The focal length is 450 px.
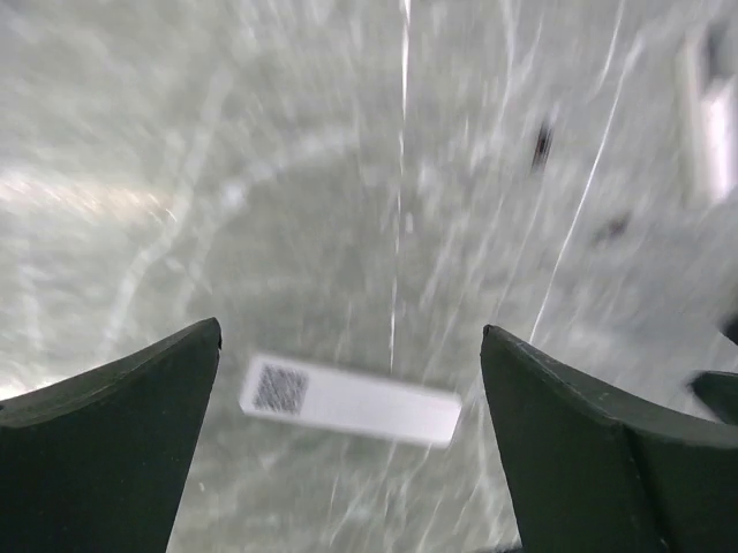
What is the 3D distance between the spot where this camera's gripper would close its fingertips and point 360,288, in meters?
0.163

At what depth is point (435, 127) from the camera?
0.331 m

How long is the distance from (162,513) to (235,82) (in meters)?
0.248

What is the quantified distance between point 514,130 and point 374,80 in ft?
0.406

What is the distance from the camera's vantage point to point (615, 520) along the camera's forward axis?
6.9 cm

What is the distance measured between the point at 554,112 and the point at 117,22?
321mm

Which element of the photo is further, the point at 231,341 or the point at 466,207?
the point at 466,207

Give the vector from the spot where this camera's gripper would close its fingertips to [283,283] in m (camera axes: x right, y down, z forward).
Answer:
(-0.048, -0.015, 0.142)

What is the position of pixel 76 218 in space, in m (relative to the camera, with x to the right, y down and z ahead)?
(-0.161, -0.034, 0.247)

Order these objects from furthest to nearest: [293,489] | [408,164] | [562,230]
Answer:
[562,230] → [408,164] → [293,489]

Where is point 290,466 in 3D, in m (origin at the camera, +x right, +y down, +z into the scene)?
(-0.051, 0.123, 0.296)

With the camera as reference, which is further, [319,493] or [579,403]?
[319,493]

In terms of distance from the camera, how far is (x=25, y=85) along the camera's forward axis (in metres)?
0.237

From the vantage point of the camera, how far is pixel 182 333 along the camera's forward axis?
128mm

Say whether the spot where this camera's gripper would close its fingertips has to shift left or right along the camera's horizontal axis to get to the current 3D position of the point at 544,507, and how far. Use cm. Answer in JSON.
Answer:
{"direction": "right", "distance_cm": 4.4}

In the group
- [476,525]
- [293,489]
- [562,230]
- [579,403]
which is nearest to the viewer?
[579,403]

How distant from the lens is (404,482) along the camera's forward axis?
0.328 m

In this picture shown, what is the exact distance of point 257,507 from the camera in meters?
0.288

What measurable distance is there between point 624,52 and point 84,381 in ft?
1.585

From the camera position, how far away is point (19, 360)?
0.782ft

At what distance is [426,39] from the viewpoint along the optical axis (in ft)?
1.073

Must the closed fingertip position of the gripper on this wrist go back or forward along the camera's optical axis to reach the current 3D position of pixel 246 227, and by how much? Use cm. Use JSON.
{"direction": "forward", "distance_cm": 13.3}

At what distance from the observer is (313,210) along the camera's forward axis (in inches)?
11.73

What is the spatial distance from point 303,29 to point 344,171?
0.095m

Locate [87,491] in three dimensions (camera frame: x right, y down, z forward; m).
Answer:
(-0.049, 0.037, 0.079)

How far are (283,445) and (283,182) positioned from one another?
17.1 centimetres

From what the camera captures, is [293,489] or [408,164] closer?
[293,489]
